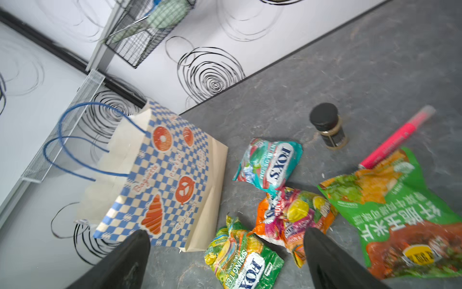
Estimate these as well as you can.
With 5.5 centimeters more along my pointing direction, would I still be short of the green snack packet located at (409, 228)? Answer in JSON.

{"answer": true}

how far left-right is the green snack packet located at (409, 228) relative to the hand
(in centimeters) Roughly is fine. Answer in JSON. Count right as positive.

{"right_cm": 23}

